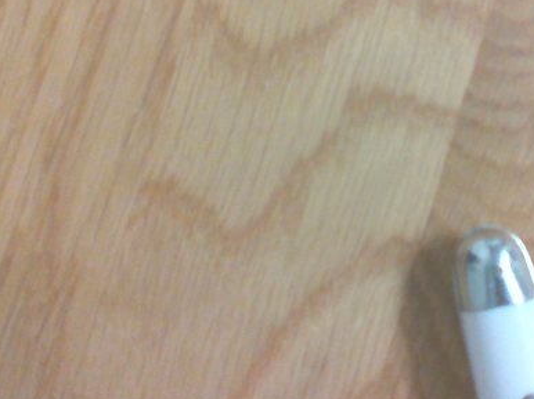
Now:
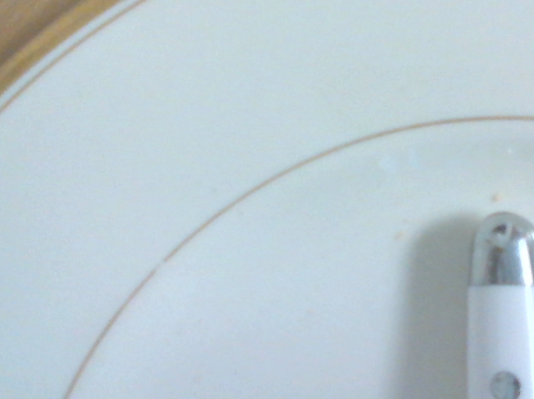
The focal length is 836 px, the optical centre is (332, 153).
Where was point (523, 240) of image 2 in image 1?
moved
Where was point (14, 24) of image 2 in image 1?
out of view
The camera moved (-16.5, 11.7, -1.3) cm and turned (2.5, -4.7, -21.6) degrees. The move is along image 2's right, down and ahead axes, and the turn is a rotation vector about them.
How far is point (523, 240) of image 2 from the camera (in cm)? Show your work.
In image 1: it moved, so can't triangulate
Depth by eye ≈ 13.5 cm
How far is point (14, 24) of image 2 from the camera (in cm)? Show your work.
In image 1: out of view, so can't triangulate
Depth by eye ≈ 15.7 cm
